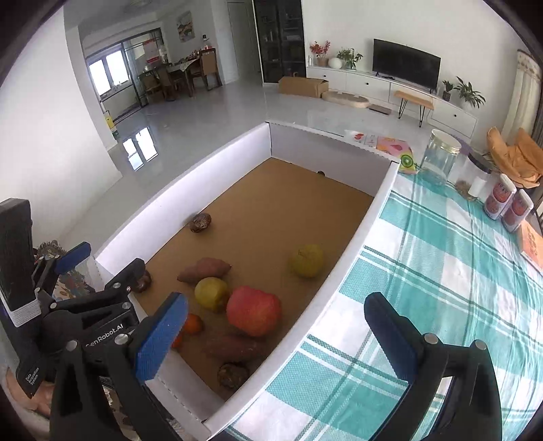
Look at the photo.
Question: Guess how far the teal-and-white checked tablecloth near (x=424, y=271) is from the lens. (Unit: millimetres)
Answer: around 289 mm

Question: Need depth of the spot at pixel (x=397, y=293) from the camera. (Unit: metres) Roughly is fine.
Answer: around 0.28 m

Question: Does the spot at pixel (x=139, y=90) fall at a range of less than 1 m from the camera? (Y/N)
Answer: N

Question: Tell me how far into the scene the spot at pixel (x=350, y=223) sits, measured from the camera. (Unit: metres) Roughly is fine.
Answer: around 0.35 m

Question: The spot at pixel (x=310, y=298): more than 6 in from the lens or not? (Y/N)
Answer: Y

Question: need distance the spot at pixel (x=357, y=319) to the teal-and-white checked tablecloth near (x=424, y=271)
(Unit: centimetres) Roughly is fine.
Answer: around 15 cm

